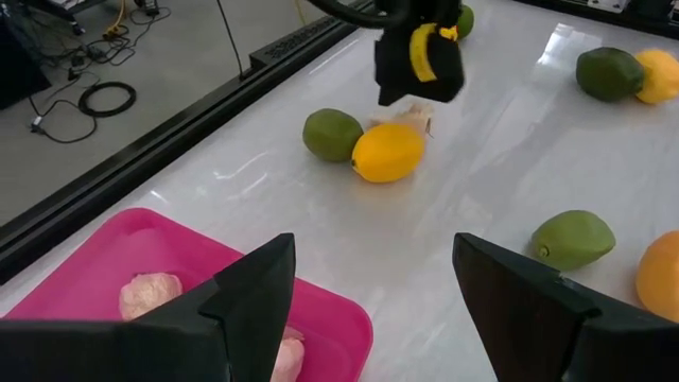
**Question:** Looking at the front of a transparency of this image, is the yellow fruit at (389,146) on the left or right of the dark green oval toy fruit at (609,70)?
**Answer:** left

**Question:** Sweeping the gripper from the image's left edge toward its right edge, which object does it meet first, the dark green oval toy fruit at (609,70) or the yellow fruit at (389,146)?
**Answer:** the yellow fruit

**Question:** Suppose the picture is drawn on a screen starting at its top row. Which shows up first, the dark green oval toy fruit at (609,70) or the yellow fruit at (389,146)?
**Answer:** the dark green oval toy fruit

